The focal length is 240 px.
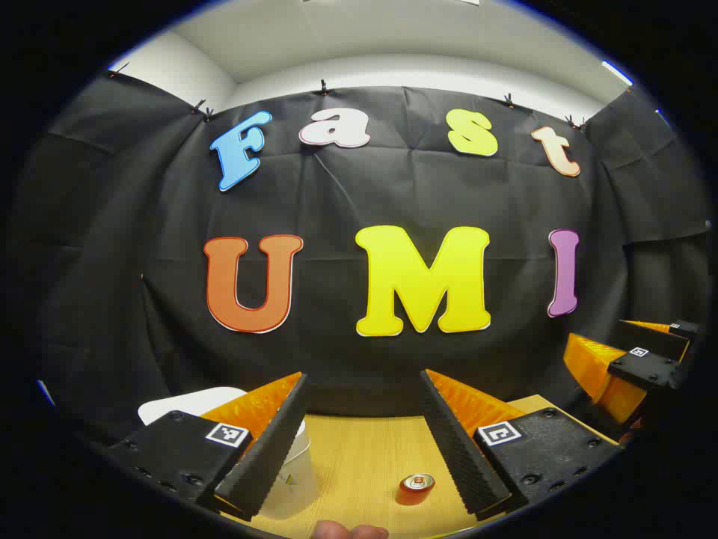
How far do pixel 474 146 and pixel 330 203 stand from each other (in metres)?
0.513

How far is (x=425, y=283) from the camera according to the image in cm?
54.8

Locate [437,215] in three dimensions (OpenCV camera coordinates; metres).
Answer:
(0.200, -0.158, 0.579)

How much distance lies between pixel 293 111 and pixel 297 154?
25.4 cm

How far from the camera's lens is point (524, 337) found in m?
0.515

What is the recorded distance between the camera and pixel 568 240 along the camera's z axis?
509 mm

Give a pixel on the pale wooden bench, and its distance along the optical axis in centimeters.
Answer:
(363, 457), 39.4 centimeters

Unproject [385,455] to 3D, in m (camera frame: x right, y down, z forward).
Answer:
(0.056, 0.497, 0.398)

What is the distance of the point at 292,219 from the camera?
1.975 ft

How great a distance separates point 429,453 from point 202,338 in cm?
70.1

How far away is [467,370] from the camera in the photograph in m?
0.528

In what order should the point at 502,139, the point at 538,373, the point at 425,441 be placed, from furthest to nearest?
the point at 502,139 → the point at 538,373 → the point at 425,441

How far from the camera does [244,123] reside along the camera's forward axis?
650 mm

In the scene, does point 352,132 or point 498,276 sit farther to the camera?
point 352,132

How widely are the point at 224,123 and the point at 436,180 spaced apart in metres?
0.842

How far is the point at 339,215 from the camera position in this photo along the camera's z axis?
23.35 inches

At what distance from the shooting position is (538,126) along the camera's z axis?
0.596 metres
